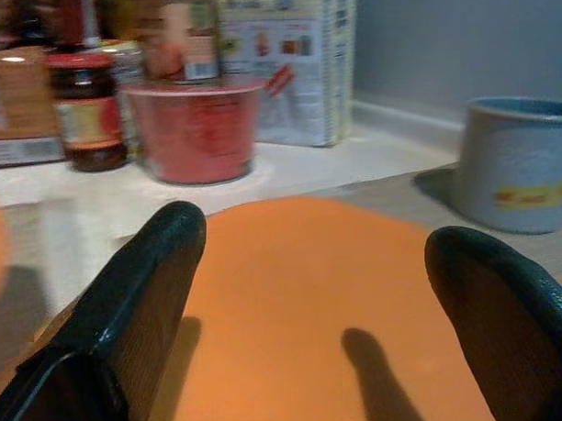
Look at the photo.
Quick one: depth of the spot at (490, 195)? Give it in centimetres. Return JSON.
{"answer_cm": 25.0}
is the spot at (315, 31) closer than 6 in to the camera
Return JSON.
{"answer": false}
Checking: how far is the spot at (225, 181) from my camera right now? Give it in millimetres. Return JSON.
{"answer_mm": 349}
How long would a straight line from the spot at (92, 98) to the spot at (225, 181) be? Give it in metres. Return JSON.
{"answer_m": 0.149}
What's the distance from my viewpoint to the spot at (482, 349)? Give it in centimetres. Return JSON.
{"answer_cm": 7.8}
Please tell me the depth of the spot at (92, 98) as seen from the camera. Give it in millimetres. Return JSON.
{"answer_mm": 351}
